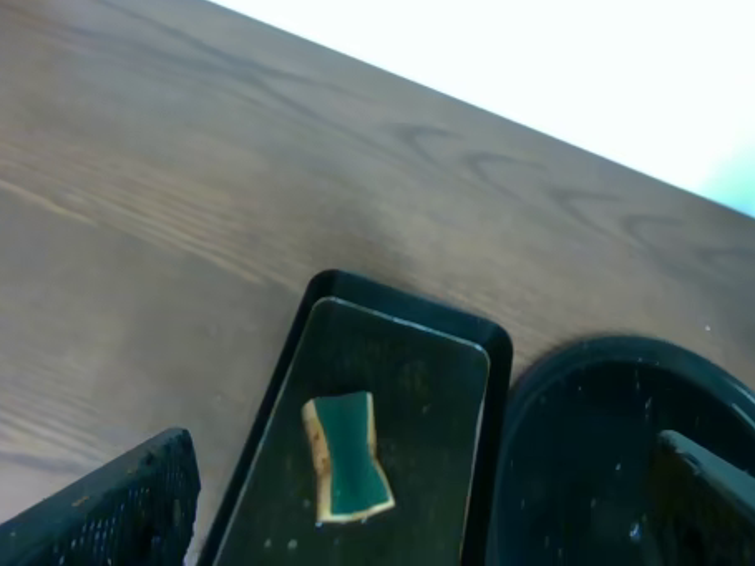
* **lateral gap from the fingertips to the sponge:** 5 centimeters left
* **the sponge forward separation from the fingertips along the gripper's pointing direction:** 21 centimeters
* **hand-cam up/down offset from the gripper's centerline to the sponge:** 25 centimeters down
